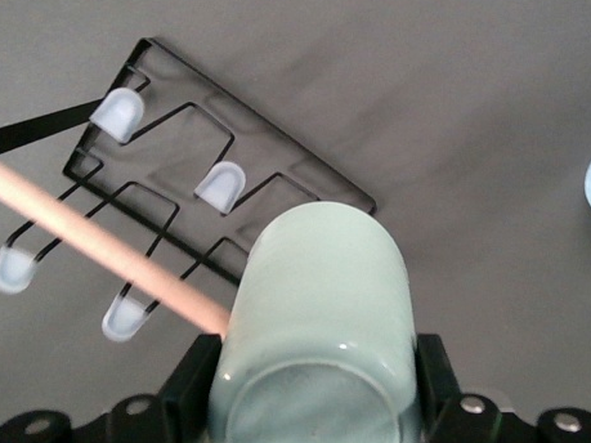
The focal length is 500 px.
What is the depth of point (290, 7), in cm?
37.8
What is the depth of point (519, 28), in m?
0.39
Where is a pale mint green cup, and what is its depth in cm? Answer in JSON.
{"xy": [316, 406], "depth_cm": 12.7}
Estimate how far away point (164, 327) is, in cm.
44.7
